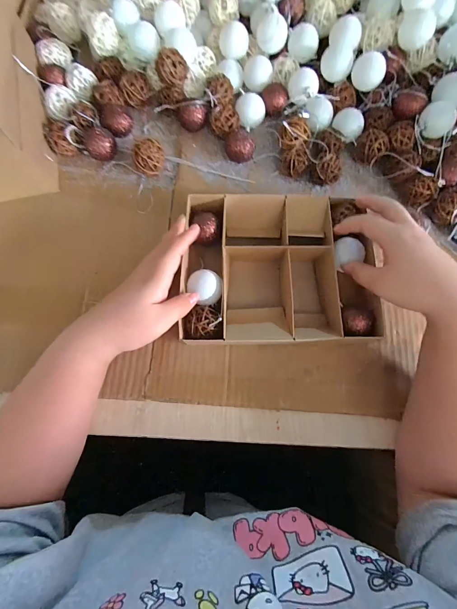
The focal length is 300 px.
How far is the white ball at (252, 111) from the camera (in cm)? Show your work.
Edges: (249, 92), (249, 130)
True span ~ 5.1 cm
Span in pixels = 130 - 92 = 38 px
Distance from the camera = focal length * true span / span in pixels = 300 * 5.1 / 38 = 40.3 cm
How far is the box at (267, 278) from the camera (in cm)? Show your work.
Edges: (177, 325), (382, 325)
True span ~ 22.9 cm
Span in pixels = 382 - 177 = 205 px
Distance from the camera = focal length * true span / span in pixels = 300 * 22.9 / 205 = 33.5 cm
